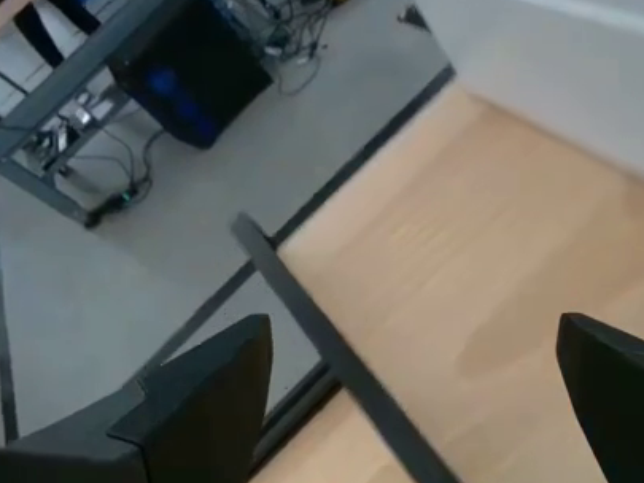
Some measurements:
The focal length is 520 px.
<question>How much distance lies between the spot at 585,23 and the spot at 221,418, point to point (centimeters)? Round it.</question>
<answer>15 cm</answer>
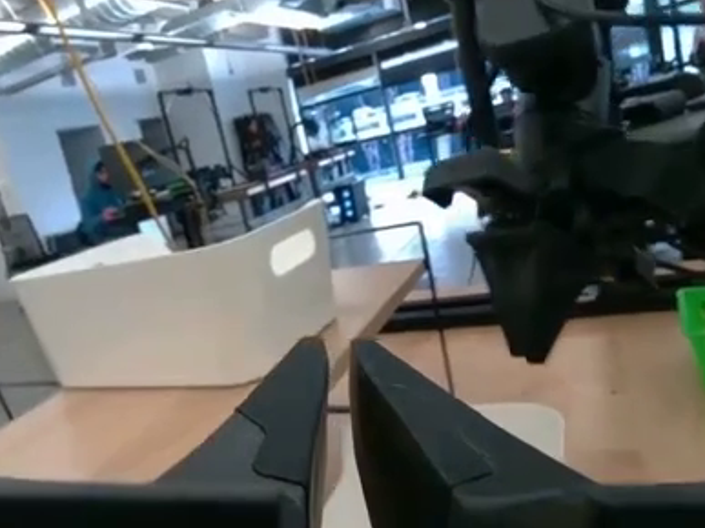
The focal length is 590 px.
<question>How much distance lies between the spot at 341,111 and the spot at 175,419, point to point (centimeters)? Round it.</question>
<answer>426 cm</answer>
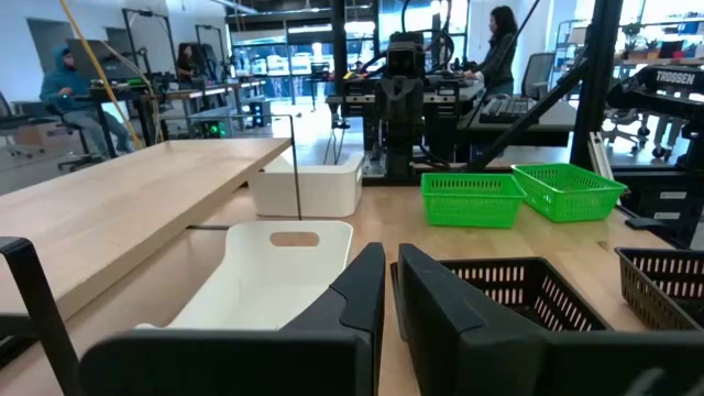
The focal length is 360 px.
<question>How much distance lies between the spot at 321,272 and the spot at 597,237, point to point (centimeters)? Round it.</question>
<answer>39 cm</answer>
